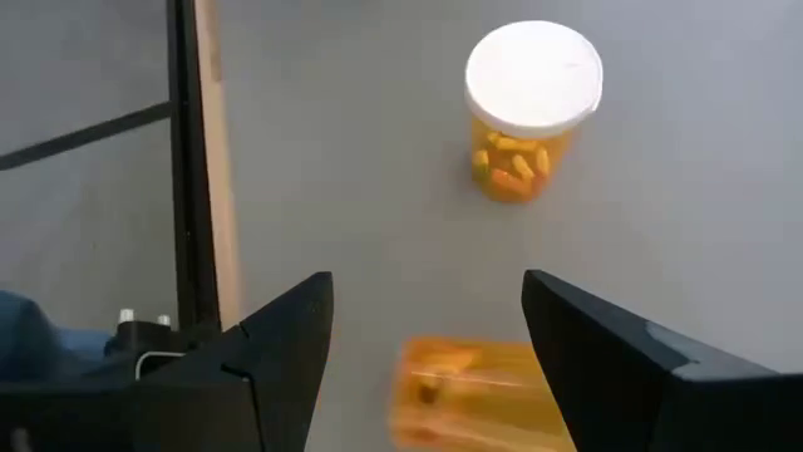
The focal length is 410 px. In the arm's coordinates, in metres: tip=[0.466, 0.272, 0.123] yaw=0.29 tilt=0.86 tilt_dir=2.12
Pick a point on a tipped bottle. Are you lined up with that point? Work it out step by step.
Tipped bottle: pixel (471, 396)
Going straight down, the gripper lands at: (468, 339)
Offset right in the image ~ 0.001 m
Offset up in the image ~ -0.023 m
Image right, in the arm's axes = (cos(yaw), sin(yaw)) = (cos(0.29), sin(0.29)) = (0.958, 0.286)
Image up, in the arm's axes = (-sin(yaw), cos(yaw)) = (-0.286, 0.958)
Move = offset right * image right + offset up * image up = 0.001 * (0.958, 0.286) + (-0.023) * (-0.286, 0.958) = (0.008, -0.022) m
New position = tip + move = (0.466, 0.272) + (0.008, -0.022) = (0.474, 0.250) m
Length of the move = sqrt(0.008**2 + (-0.022)**2) = 0.023 m
Lined up (within 0.02 m)? 0.023 >= 0.02, so no
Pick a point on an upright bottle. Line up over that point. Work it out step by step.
Upright bottle: pixel (530, 101)
Going straight down, the gripper lands at: (468, 339)
Offset right in the image ~ 0.032 m
Offset up in the image ~ 0.059 m
Image right, in the arm's axes = (cos(yaw), sin(yaw)) = (cos(0.29), sin(0.29)) = (0.958, 0.286)
Image up, in the arm's axes = (-sin(yaw), cos(yaw)) = (-0.286, 0.958)
Move = offset right * image right + offset up * image up = 0.032 * (0.958, 0.286) + 0.059 * (-0.286, 0.958) = (0.014, 0.066) m
New position = tip + move = (0.466, 0.272) + (0.014, 0.066) = (0.480, 0.338) m
Length of the move = sqrt(0.014**2 + 0.066**2) = 0.067 m
Already lined up (within 0.02 m)? 0.067 >= 0.02, so no
